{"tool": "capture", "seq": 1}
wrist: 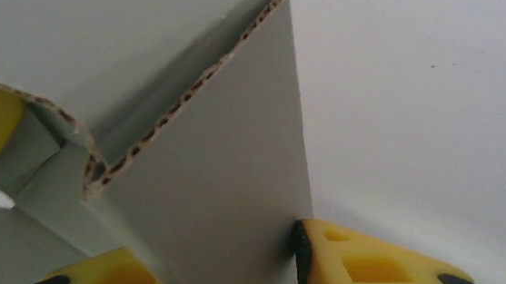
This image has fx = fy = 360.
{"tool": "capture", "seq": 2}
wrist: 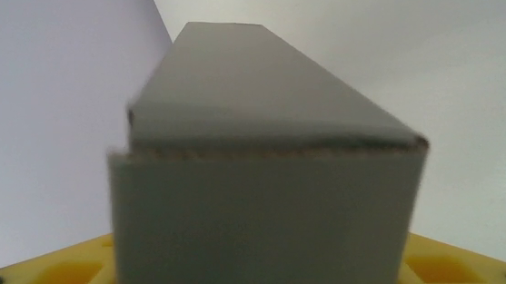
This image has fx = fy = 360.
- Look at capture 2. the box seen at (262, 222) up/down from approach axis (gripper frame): Up 0.04 meters
